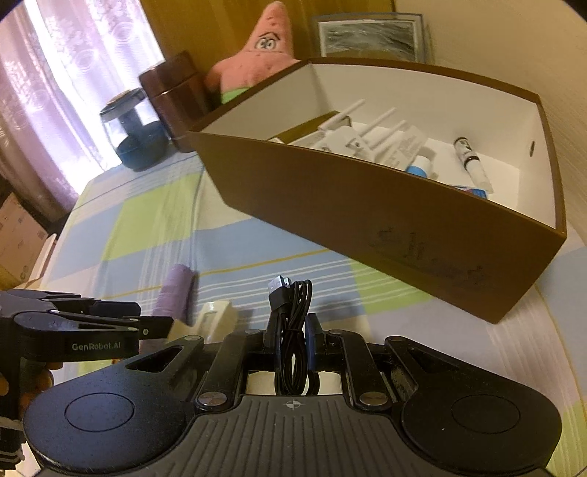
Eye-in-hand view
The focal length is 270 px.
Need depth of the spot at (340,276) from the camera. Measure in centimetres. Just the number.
25.0
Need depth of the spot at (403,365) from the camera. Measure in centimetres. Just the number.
7.1
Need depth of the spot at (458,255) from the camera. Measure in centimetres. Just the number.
15.8
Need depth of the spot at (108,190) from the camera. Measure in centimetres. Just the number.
49.7
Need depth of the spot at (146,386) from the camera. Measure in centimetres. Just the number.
5.6
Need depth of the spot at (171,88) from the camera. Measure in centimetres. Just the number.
38.8
